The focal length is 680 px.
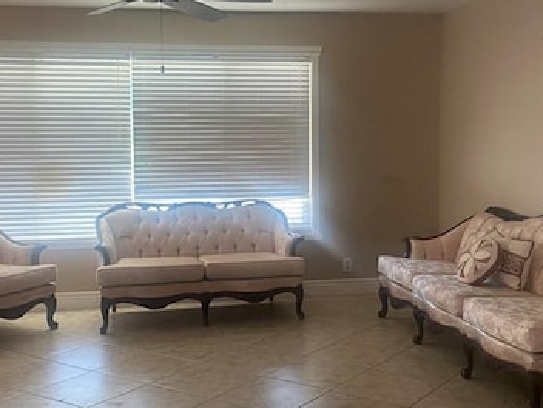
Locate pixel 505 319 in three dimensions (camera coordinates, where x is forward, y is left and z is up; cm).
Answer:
(384, -131, -64)

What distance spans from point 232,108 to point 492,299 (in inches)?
129

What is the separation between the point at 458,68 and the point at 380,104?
82 cm

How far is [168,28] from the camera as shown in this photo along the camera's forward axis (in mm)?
6359

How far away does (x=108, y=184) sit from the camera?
6.43 metres

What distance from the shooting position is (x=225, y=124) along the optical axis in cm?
658

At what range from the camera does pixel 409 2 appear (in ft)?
20.1

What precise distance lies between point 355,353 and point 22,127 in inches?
143

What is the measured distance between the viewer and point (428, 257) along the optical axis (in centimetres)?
572

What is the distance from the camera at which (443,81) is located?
6739 mm

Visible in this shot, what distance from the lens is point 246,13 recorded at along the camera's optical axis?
21.1 ft

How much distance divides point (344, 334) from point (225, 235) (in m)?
1.52

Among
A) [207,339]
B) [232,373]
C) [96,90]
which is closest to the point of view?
[232,373]

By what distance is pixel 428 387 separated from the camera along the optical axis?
13.8 ft

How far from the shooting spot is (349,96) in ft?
21.9

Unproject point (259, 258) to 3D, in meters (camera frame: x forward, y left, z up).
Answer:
(5.77, 0.10, -0.46)

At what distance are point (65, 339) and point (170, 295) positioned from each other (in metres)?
0.87

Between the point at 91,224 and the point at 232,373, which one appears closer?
the point at 232,373

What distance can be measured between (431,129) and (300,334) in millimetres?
2673

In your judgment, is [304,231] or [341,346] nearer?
[341,346]

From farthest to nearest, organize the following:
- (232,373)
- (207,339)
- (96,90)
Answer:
(96,90), (207,339), (232,373)

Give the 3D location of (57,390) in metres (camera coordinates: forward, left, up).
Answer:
(4.17, 1.30, -1.13)

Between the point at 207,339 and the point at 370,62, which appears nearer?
the point at 207,339
